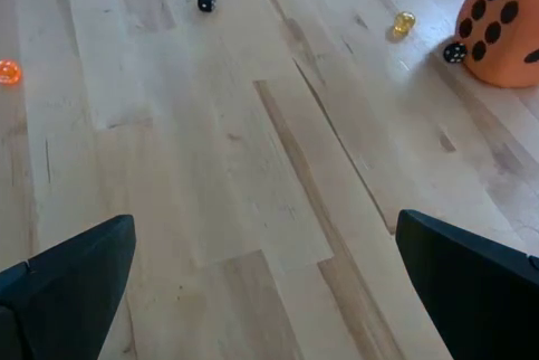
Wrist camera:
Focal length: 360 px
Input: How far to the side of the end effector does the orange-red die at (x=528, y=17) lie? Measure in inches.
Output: Approximately 8.1 inches to the right.
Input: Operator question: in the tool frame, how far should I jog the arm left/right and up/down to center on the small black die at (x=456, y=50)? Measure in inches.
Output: It's 7.2 inches to the right and 1.7 inches up in the gripper's frame.
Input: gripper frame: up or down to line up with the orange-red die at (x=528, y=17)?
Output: To aim directly at the orange-red die at (x=528, y=17), the end effector must shift, in its own frame, up.
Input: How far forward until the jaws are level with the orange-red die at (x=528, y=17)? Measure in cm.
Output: 19.6 centimetres forward.
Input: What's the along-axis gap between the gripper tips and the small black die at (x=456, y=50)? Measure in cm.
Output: Roughly 24.5 centimetres ahead of the tips.
